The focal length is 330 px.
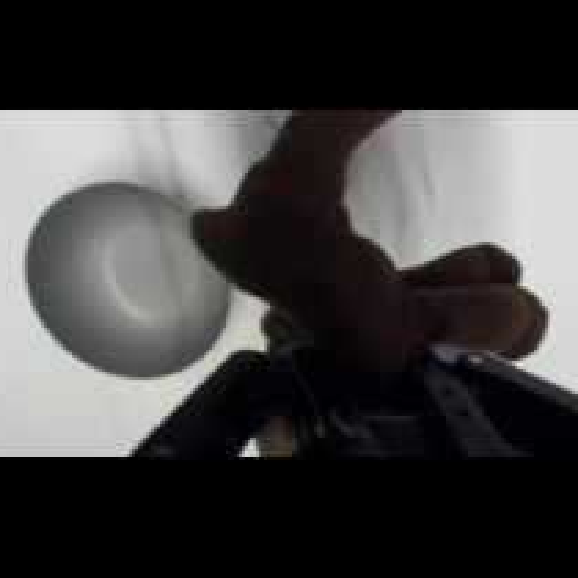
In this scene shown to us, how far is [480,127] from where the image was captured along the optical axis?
297 mm

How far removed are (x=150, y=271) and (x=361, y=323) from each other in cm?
28.3

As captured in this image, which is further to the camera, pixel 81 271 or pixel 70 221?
pixel 81 271

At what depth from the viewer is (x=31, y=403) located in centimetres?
39.0

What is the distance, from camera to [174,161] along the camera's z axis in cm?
31.1

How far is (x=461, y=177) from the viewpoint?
30.9cm

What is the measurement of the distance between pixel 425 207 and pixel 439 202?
14 mm

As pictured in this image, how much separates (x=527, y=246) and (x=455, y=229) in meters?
0.074

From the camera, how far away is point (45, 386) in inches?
15.08

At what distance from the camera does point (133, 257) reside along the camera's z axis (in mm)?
335

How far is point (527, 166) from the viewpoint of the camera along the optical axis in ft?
1.002

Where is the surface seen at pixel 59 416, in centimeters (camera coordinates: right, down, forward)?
(-26.9, 15.1, 39.4)

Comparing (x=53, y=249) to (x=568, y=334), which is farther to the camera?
(x=568, y=334)

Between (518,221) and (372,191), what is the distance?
14.5 cm

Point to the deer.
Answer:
(356, 271)

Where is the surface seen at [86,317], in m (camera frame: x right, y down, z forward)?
(-0.196, 0.028, 0.325)

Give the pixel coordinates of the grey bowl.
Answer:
[122,282]

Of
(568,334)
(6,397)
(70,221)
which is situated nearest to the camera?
(70,221)

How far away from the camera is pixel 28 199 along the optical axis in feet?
1.064
